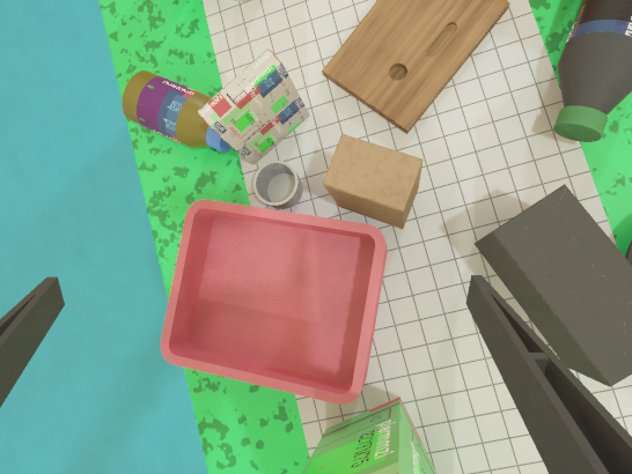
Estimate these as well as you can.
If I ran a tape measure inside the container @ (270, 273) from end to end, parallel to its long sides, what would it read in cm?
13.7 centimeters.
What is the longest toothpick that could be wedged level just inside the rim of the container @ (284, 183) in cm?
3.1 centimeters.
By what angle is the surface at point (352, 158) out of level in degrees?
0°.
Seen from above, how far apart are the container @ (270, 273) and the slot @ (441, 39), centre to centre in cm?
23.6 centimeters.
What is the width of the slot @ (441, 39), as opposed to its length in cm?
0.8 centimeters.
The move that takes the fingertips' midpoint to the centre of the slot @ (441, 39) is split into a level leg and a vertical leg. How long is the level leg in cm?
20.6 centimeters.
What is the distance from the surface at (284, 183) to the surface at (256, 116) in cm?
7.4 centimeters.
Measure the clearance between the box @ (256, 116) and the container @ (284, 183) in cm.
1.6 centimeters.
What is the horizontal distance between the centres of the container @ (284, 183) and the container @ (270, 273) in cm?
8.6 centimeters.
